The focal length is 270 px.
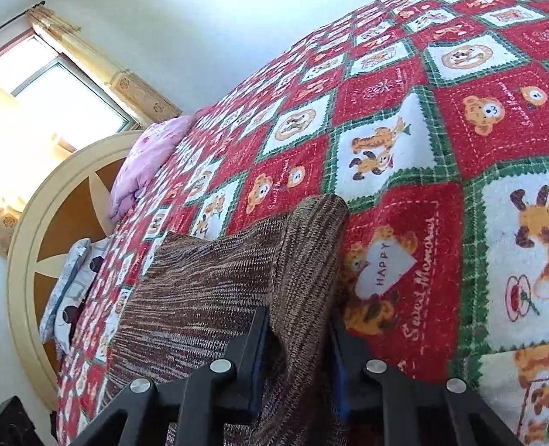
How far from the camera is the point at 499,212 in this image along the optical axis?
0.252ft

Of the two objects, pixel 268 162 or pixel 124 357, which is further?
pixel 268 162

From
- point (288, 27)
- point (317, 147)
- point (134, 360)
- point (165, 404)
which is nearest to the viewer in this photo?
point (165, 404)

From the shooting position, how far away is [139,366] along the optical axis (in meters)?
0.135

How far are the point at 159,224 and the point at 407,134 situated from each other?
1.491 ft

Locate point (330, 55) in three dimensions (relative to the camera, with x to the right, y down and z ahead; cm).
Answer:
(8.8, -29.1, 38.8)

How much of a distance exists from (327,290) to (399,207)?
54 mm

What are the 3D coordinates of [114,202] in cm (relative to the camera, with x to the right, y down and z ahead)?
(-79.4, -11.4, 115.0)

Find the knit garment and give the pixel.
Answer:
(305,259)

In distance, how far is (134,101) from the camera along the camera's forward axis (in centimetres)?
147.6

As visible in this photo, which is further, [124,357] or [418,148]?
[124,357]

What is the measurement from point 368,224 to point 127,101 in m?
1.868

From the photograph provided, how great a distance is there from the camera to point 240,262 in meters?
0.134

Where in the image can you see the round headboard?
(44, 216)

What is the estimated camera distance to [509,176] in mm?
79

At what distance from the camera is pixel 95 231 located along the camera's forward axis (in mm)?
1211

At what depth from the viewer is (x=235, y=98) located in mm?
751

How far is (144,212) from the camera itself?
0.677 metres

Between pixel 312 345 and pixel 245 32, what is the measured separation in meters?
2.035
